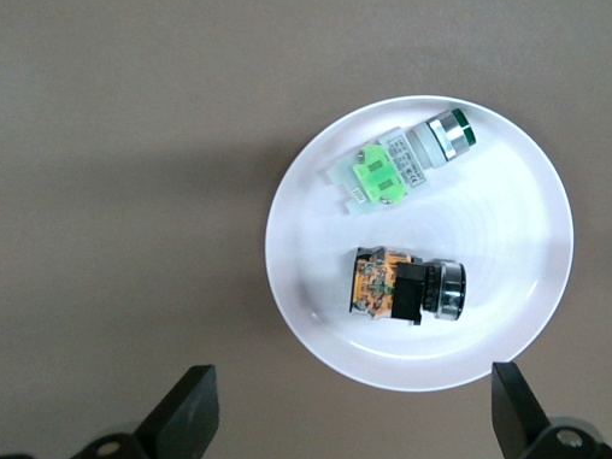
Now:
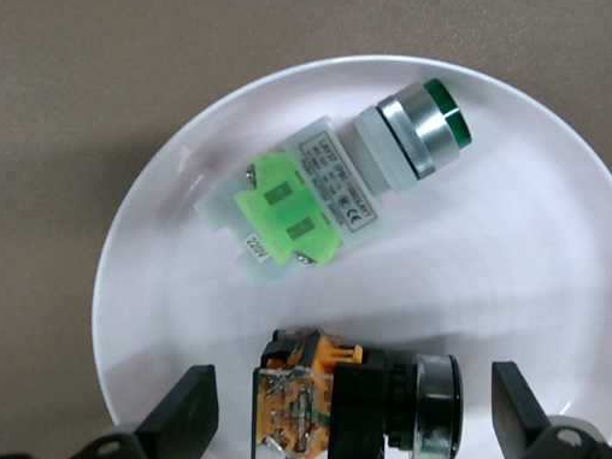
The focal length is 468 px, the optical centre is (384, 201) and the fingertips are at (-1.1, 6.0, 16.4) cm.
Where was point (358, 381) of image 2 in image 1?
[410, 270]
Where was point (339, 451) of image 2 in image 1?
[397, 308]
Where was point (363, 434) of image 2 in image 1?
[411, 299]
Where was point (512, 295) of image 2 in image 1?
[496, 233]
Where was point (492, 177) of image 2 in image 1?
[487, 163]
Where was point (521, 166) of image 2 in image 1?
[503, 157]
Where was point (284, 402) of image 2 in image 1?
[370, 280]
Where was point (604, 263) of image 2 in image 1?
[547, 217]
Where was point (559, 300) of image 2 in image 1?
[522, 237]
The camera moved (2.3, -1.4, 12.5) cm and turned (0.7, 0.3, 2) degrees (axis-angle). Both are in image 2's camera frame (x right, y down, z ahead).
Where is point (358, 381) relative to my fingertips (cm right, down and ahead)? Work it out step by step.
Same point in image 1: (410, 270)
Lens distortion: small
With the camera's turn undone = (410, 270) rotated by (-0.7, -0.3, -2) degrees = (410, 275)
Disparity in y = 275 - 381 = -106 px
Pixels from centre = 275 - 201 = 74 px
Depth = (focal length * move down - pixels from centre * move ahead) / disparity = (468 * (-1.4) - 74 * 12.5) / (-106) = (-655.2 - 925) / (-106) = -1580.2 / (-106) = 14.9 cm
Right of the camera = (x - centre x) * depth / focal length = (358 - 384) * 14.9 / 468 = -0.8 cm
Down from the camera = (y - centre y) * depth / focal length = (381 - 201) * 14.9 / 468 = 5.7 cm
From the fingertips = (right, down, depth) - fingertips = (-0.8, 5.7, 14.9) - (-1.1, 6.0, 16.4) = (0.3, -0.3, -1.5) cm
Between the fingers? yes
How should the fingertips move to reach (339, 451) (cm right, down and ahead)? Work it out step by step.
Same point in image 1: (397, 308)
Lens distortion: small
With the camera's turn undone = (397, 308) rotated by (-0.7, -0.3, -2) degrees = (398, 314)
Disparity in y = 314 - 451 = -137 px
Pixels from centre = 314 - 201 = 113 px
Depth = (focal length * move down - pixels from centre * move ahead) / disparity = (468 * (-1.4) - 113 * 12.5) / (-137) = (-655.2 - 1412.5) / (-137) = -2067.7 / (-137) = 15.1 cm
Right of the camera = (x - centre x) * depth / focal length = (339 - 384) * 15.1 / 468 = -1.5 cm
Down from the camera = (y - centre y) * depth / focal length = (451 - 201) * 15.1 / 468 = 8.1 cm
From the fingertips = (right, down, depth) - fingertips = (-1.5, 8.1, 15.1) - (-1.1, 6.0, 16.4) = (-0.4, 2.1, -1.3) cm
Between the fingers? no
